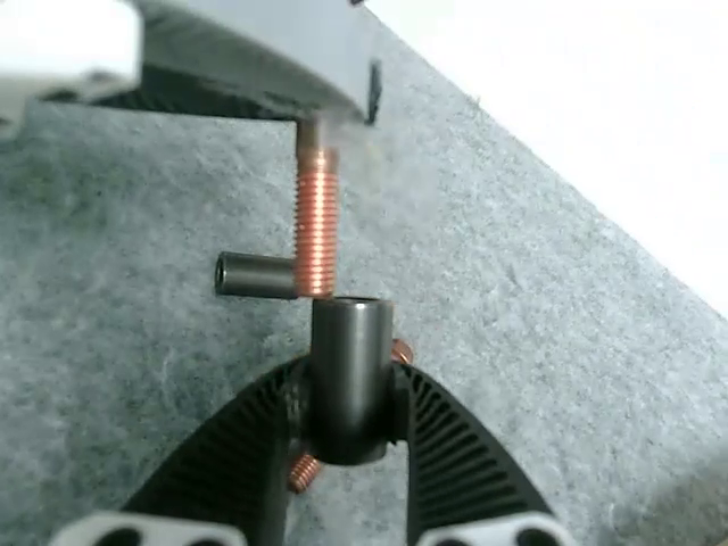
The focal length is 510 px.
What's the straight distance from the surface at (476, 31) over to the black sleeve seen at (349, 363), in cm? 39.2
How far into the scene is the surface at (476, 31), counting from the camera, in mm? 423
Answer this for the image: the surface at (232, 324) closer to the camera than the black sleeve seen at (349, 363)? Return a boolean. false
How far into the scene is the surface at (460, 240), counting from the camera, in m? 0.299
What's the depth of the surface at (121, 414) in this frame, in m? 0.160
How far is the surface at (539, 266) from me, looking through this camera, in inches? 12.5
